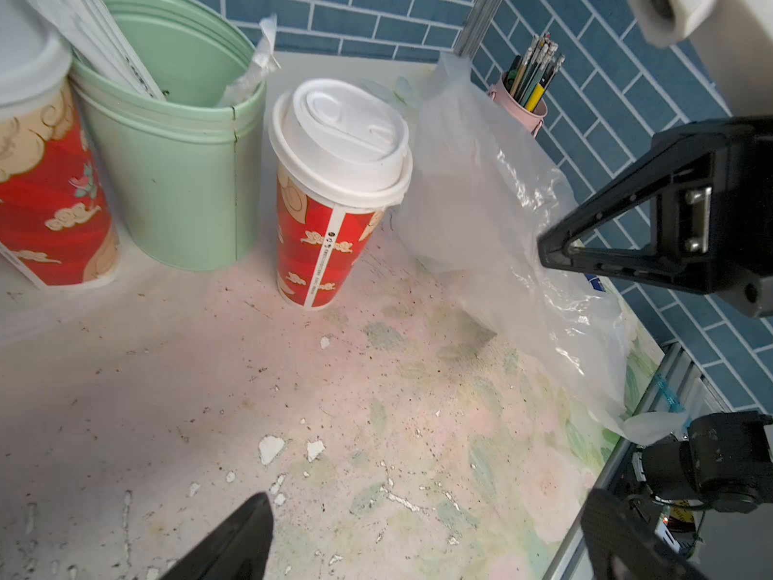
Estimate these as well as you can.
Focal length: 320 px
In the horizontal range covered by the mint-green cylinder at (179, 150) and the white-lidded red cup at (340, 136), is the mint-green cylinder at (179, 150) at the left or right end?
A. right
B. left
B.
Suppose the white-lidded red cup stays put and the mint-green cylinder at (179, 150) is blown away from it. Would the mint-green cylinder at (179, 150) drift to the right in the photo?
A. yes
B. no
B.
